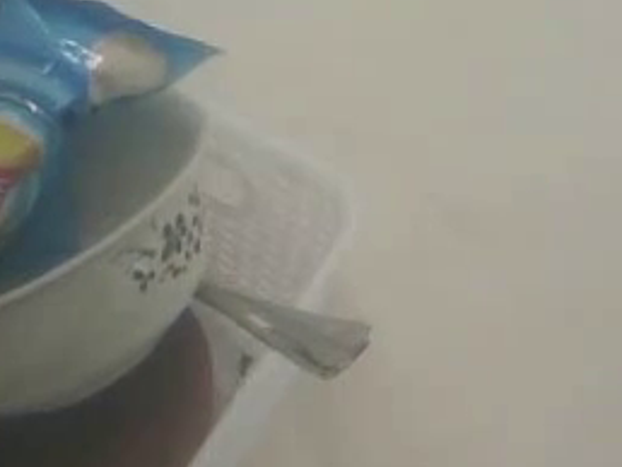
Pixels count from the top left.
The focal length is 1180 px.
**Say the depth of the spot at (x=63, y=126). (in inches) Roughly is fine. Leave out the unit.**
14

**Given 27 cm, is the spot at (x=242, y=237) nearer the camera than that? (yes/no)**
no

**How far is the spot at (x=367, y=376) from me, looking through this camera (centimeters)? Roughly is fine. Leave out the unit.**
46

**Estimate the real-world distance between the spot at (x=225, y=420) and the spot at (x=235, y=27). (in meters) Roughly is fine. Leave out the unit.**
0.22

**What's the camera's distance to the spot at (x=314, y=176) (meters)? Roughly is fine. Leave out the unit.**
0.40

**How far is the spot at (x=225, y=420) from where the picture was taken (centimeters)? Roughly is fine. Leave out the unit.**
39

